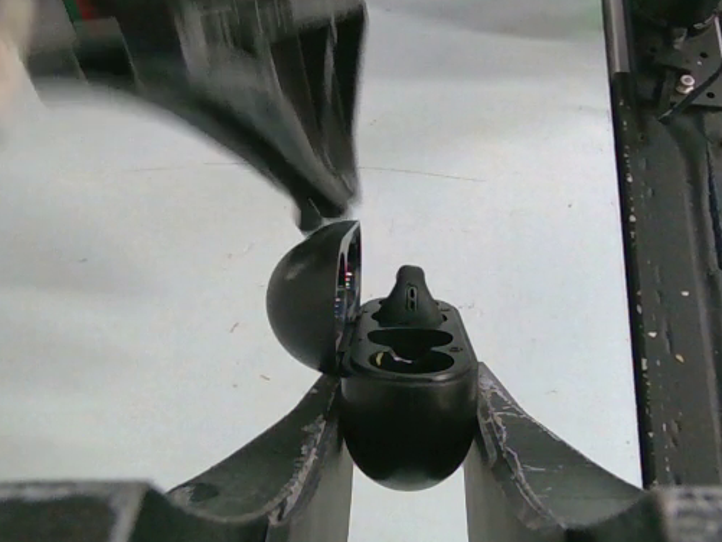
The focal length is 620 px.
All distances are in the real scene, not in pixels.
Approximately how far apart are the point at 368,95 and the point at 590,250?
0.638ft

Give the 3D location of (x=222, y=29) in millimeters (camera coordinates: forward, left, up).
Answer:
(169, 36, 63)

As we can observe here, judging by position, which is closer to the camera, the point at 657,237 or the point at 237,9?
the point at 237,9

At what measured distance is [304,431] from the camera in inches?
3.69

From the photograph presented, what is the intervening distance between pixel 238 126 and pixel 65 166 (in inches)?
10.57

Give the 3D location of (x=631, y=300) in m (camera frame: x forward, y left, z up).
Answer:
(0.380, -0.173, -0.019)

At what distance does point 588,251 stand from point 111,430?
30.9 cm

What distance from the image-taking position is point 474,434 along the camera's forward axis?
3.72 inches

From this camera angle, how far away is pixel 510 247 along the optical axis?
1.313ft

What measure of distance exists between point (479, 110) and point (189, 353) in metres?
0.262

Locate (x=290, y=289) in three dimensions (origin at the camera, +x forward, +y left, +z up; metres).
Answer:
(0.102, 0.011, -0.003)

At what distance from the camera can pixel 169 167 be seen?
43.5cm

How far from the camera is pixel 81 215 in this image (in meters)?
0.419

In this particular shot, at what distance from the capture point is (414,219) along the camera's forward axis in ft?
1.350

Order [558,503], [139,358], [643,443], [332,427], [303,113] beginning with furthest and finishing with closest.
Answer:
1. [139,358]
2. [643,443]
3. [303,113]
4. [332,427]
5. [558,503]

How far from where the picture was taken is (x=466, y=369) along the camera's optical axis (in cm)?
10.5

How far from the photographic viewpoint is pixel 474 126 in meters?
0.446

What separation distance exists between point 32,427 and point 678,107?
46.8cm

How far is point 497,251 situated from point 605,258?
0.235ft

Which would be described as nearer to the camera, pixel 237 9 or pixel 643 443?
pixel 237 9

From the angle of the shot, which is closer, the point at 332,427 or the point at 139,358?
the point at 332,427

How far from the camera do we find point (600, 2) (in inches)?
19.66

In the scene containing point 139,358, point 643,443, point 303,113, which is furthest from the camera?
point 139,358
